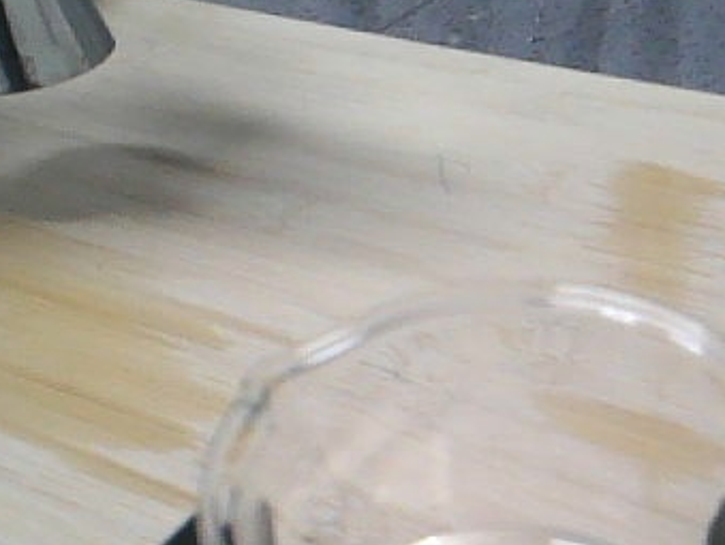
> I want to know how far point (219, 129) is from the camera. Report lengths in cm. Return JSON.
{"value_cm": 28.1}
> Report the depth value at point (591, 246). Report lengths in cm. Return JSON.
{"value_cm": 21.8}
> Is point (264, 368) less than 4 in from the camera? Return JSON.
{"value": false}
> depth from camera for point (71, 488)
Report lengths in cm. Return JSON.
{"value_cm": 16.8}
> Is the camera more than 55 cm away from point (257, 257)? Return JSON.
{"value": false}
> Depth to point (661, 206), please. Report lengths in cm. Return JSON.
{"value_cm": 23.0}
